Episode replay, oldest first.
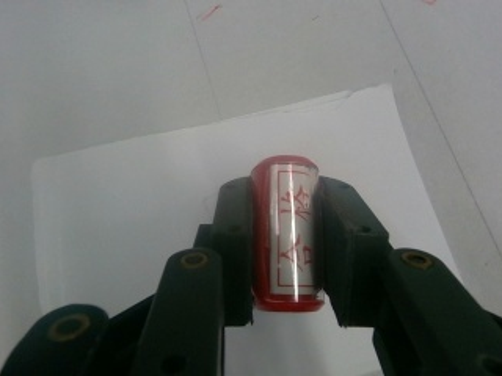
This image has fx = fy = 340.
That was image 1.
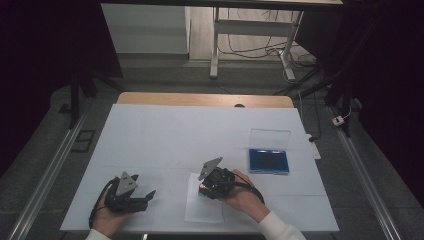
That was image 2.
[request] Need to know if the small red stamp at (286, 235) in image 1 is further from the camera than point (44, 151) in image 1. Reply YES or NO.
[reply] NO
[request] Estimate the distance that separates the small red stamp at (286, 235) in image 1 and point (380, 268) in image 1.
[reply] approx. 2.7 centimetres
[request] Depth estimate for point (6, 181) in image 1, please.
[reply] approx. 13.8 centimetres
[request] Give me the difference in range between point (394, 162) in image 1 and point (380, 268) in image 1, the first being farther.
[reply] approx. 6.7 centimetres
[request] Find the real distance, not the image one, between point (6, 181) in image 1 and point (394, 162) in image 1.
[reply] approx. 16.0 centimetres
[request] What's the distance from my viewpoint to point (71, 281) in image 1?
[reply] approx. 12.7 centimetres
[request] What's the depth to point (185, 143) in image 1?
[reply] approx. 14.2 centimetres
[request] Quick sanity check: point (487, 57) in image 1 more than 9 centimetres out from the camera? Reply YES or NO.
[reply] YES
